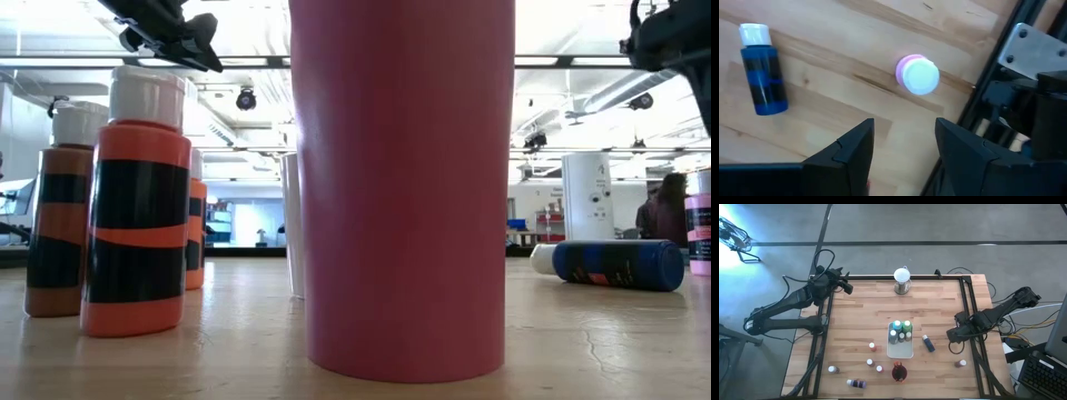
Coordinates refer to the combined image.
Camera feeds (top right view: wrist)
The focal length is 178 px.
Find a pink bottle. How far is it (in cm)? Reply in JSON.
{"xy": [918, 74], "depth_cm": 12.7}
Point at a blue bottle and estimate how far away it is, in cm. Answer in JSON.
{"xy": [762, 76], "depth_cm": 19.1}
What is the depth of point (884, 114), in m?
0.24
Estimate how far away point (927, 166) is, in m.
0.26
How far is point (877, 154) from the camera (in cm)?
25.1
